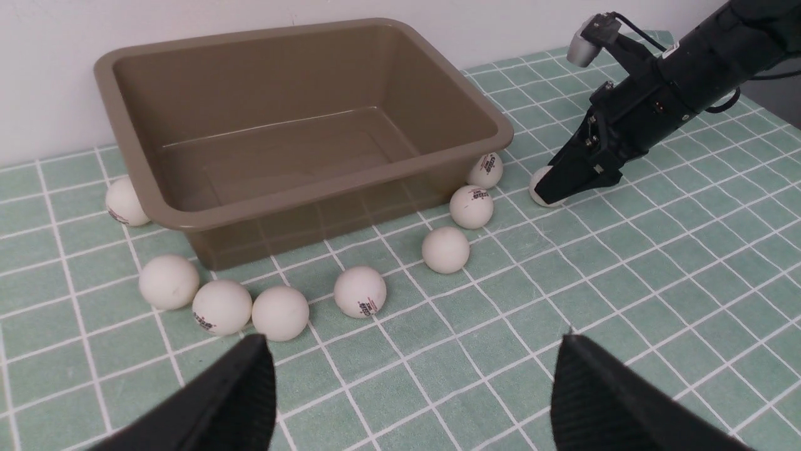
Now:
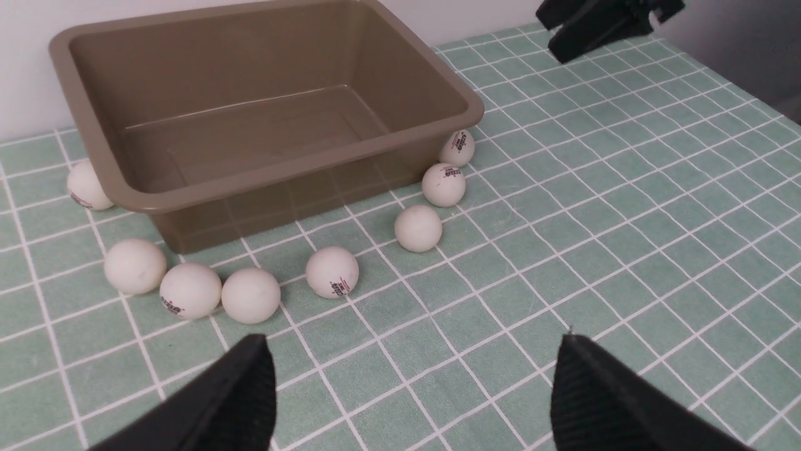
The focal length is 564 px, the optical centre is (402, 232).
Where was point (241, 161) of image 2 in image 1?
[272, 180]
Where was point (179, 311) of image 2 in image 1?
[210, 326]
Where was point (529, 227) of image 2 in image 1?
[557, 251]
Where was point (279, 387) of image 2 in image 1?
[306, 405]
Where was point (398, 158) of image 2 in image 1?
[427, 180]
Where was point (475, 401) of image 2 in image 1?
[502, 426]
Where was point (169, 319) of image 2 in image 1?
[201, 335]
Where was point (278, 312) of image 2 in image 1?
[306, 330]
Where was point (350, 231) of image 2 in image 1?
[377, 251]
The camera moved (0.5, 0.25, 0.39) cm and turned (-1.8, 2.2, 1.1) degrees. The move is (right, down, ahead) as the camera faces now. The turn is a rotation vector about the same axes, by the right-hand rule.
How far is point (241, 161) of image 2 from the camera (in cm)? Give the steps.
In image 1: (272, 180)
Lens distortion: small
Corrected for the turn = (272, 180) rotated by (1.8, -2.2, -1.1) degrees = (247, 164)
Shift in x = 247 - 241 = 6 px, too small to triangulate
Depth by eye: about 53.2 cm
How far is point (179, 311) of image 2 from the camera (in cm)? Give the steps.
In image 1: (210, 326)
Lens distortion: small
Corrected for the turn = (210, 326) rotated by (1.8, -2.2, -1.1) degrees = (188, 313)
Shift in x = 188 - 179 = 9 px, too small to triangulate
Depth by eye: about 39.0 cm
